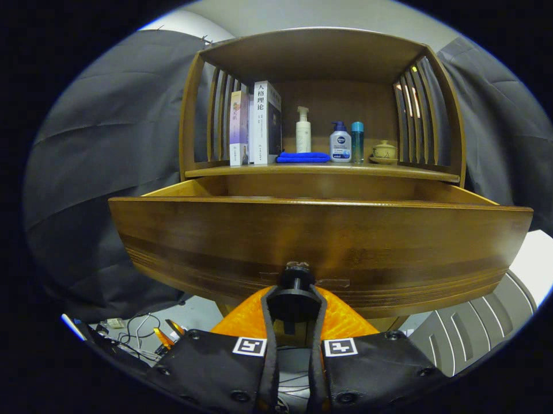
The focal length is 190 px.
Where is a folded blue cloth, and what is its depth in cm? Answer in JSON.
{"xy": [303, 156], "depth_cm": 46.4}
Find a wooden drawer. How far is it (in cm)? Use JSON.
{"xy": [324, 241], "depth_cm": 14.5}
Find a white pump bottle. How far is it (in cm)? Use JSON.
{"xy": [303, 129], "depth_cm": 49.1}
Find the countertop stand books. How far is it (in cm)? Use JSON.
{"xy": [256, 123], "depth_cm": 41.1}
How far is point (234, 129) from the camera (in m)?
0.415
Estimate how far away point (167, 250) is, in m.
0.165
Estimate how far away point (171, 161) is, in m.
0.750
